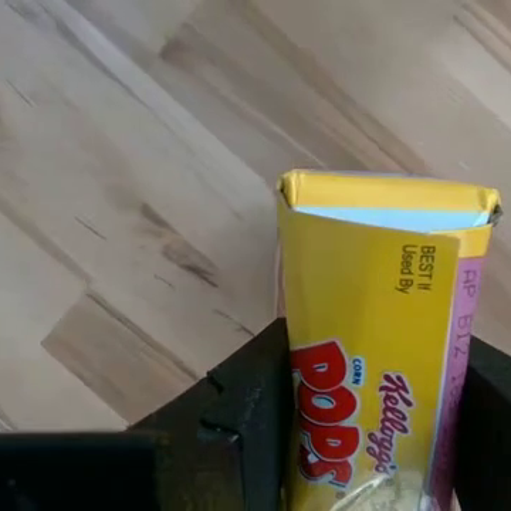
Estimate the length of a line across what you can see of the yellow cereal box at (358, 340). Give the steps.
Real span ≈ 3.0 cm
Edges: (290, 340), (467, 340)
Apparent span = 467 − 290 = 177 px
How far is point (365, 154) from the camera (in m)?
0.203
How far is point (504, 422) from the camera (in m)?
0.067
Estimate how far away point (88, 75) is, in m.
0.208
